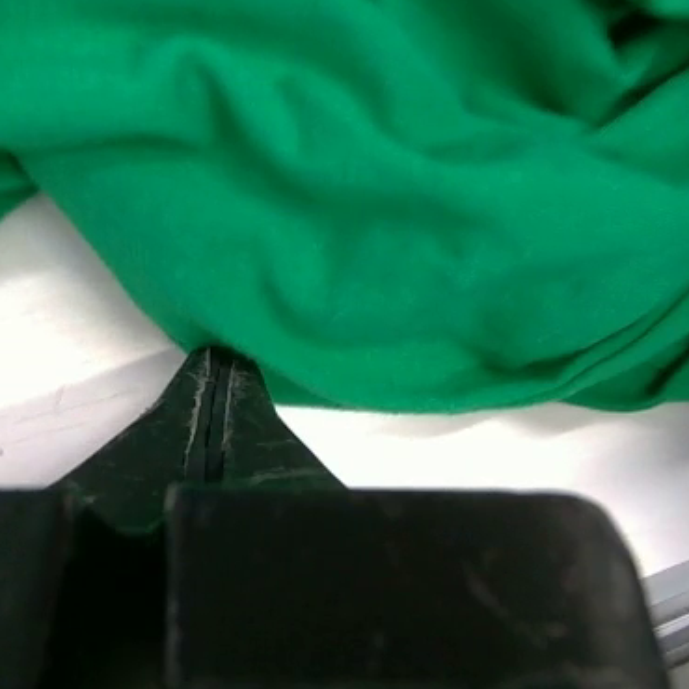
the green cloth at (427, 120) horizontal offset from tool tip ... right 3.7 cm
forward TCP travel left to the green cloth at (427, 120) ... 2.4 cm
